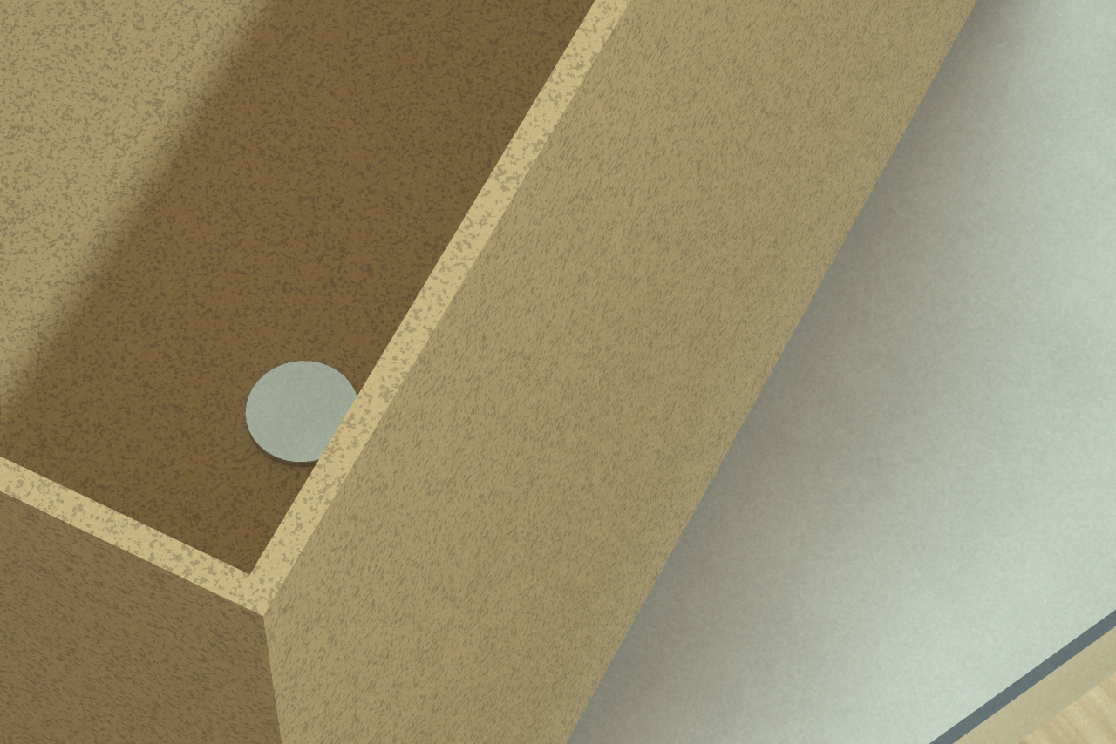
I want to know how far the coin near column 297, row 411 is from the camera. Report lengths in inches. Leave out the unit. 31.4
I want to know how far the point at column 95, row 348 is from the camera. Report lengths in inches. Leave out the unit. 31.7
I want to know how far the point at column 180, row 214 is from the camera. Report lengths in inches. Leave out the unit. 32.3
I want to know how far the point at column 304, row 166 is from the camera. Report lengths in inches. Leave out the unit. 32.4
